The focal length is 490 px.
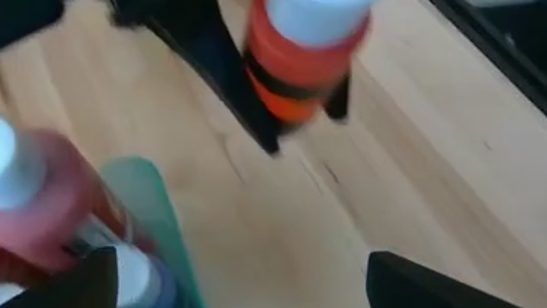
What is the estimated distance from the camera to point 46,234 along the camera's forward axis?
17.0 cm

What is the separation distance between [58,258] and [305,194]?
17.0 centimetres

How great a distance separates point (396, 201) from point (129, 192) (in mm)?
172

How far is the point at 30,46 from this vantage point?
1.258ft

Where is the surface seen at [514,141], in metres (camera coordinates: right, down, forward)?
(0.147, -0.007, 0.329)

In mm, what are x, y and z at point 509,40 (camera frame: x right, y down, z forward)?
(159, -77, 365)

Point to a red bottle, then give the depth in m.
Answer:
[313,20], 0.120 m

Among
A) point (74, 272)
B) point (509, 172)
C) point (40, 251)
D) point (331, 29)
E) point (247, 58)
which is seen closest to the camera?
point (74, 272)

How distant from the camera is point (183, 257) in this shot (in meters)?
0.299

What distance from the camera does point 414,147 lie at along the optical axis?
1.083 feet

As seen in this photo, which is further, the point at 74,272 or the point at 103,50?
the point at 103,50

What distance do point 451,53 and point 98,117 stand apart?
25.2cm

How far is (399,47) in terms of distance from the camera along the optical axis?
367mm

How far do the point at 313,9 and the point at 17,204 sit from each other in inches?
4.70

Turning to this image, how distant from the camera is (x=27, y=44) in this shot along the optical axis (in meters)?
0.384

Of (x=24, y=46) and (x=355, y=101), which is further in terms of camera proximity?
(x=24, y=46)

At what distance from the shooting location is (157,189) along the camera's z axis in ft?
1.054

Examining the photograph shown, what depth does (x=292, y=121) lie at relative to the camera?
0.174 metres
